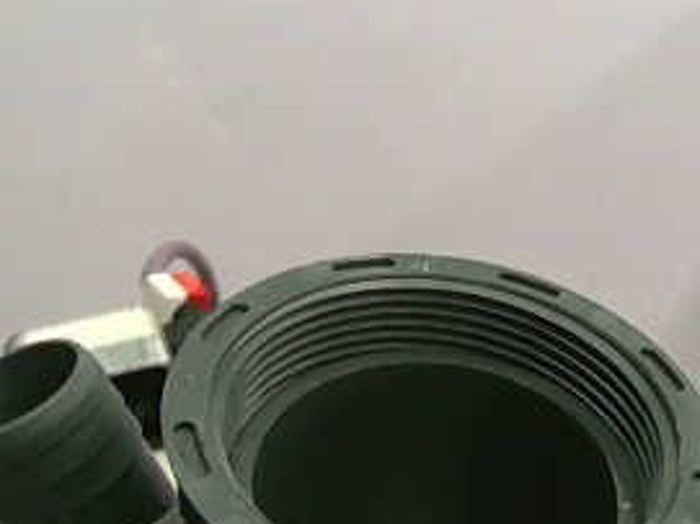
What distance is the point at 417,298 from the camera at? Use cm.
Maybe 15cm.
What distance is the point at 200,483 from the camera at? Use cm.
Maybe 12cm.
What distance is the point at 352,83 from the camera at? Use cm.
Maybe 82cm.
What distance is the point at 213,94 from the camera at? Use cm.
Maybe 81cm.
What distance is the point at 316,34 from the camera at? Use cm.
Maybe 81cm.
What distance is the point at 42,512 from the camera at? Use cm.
Maybe 14cm.
